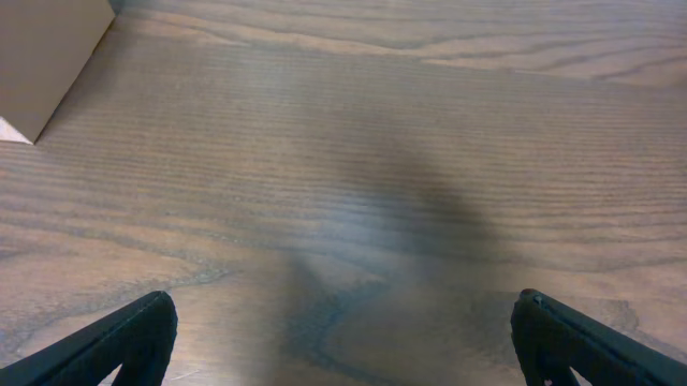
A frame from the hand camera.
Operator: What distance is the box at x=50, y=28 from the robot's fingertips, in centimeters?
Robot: My estimate: 26.9 cm.
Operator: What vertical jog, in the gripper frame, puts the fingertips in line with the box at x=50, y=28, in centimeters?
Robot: It's 7.5 cm up in the gripper's frame.
